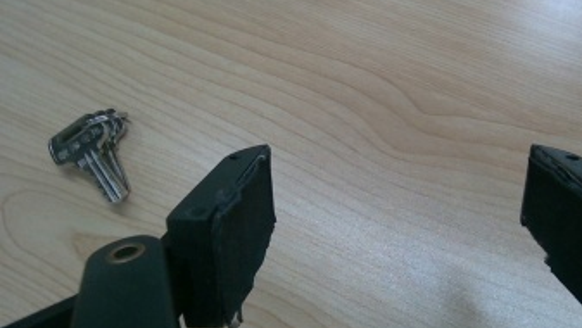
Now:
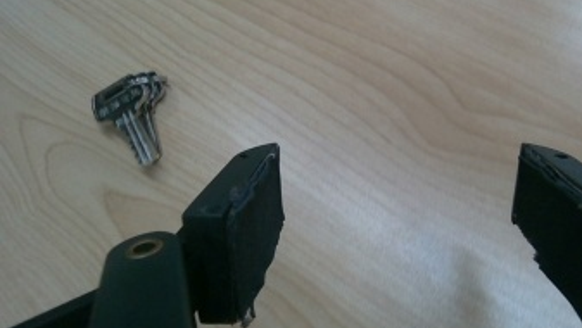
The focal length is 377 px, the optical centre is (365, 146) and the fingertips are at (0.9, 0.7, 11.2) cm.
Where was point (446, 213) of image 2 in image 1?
[417, 210]
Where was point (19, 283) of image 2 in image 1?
out of view
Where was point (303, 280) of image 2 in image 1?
[288, 293]
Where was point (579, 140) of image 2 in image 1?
[528, 130]
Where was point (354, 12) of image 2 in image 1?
[308, 33]
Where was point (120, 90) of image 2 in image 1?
[78, 131]
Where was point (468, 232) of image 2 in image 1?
[441, 226]
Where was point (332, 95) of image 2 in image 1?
[296, 113]
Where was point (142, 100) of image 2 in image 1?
[103, 139]
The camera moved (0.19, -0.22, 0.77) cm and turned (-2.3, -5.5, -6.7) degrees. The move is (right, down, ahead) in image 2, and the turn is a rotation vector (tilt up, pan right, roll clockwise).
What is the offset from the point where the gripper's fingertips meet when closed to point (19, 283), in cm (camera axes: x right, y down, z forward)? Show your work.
In image 1: out of view, so can't triangulate
Depth by eye ≈ 14.0 cm
Right of the camera = (x − centre x) × depth ÷ focal length = (19 − 365) × 14.0 ÷ 377 = -12.8 cm
Down from the camera = (y − centre y) × depth ÷ focal length = (283 − 146) × 14.0 ÷ 377 = 5.1 cm
Offset = (right, down, depth) − fingertips = (-12.8, 5.1, 14.0) − (0.9, 0.7, 11.2) = (-13.7, 4.4, 2.8) cm
Between the fingers? no
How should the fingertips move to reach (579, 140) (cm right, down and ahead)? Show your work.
In image 1: (528, 130)
Lens distortion: small
With the camera's turn undone = (528, 130) rotated by (2.3, 5.5, 6.7) degrees = (575, 136)
Parallax in x = 575 − 579 = -4 px, too small to triangulate
Depth by eye ≈ 15.9 cm
Right of the camera = (x − centre x) × depth ÷ focal length = (579 − 365) × 15.9 ÷ 377 = 9.0 cm
Down from the camera = (y − centre y) × depth ÷ focal length = (140 − 146) × 15.9 ÷ 377 = -0.3 cm
Offset = (right, down, depth) − fingertips = (9.0, -0.3, 15.9) − (0.9, 0.7, 11.2) = (8.1, -1.0, 4.7) cm
Between the fingers? no
